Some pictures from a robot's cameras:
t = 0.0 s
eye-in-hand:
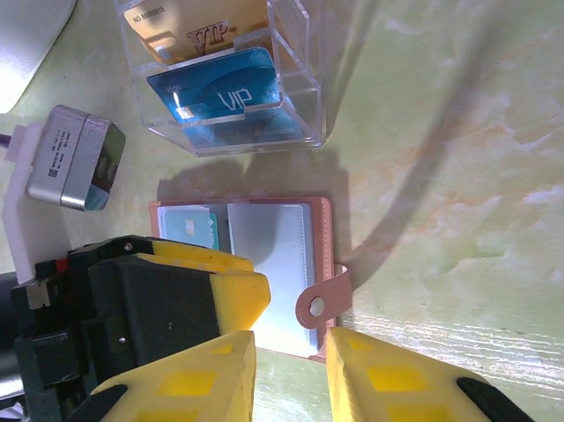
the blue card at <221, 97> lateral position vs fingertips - 3.9 cm left
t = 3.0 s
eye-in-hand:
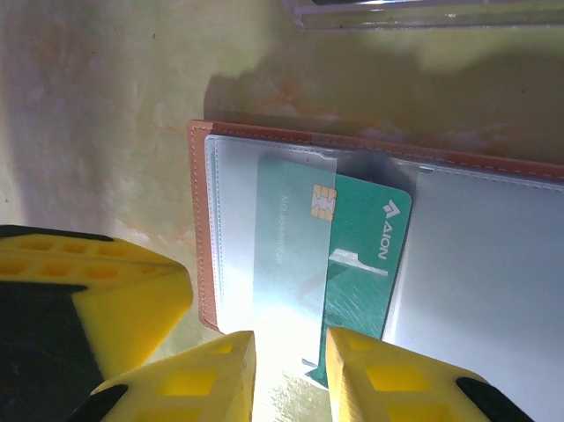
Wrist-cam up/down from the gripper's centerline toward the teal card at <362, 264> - Up
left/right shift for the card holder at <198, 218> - 4.3 cm left
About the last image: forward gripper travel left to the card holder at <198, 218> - 8.0 cm
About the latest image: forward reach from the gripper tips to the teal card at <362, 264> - 2.2 cm
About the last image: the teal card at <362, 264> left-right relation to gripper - Right
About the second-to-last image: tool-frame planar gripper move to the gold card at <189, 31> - 5.4 cm left, 8.4 cm up
